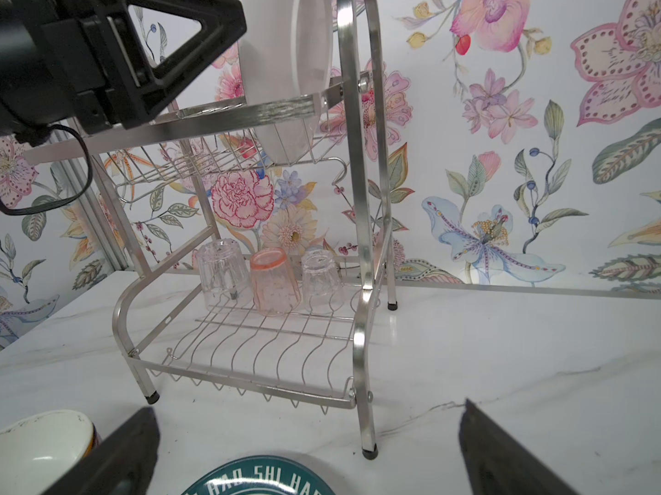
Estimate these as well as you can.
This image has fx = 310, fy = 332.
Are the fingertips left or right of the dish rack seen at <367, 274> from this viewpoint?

Left

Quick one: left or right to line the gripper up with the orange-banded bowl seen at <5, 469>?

Left

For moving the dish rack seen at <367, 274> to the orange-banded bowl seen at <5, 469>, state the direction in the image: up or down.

Down

